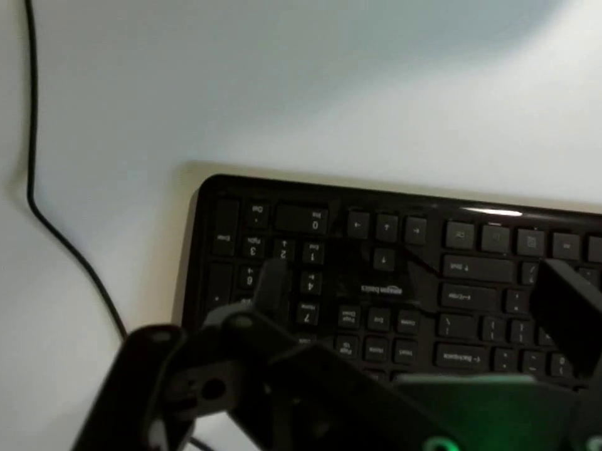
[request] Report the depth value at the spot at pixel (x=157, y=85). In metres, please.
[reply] ~0.306 m
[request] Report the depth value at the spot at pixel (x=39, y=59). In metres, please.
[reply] ~0.305 m
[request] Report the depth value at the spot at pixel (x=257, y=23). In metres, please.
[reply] ~0.305 m
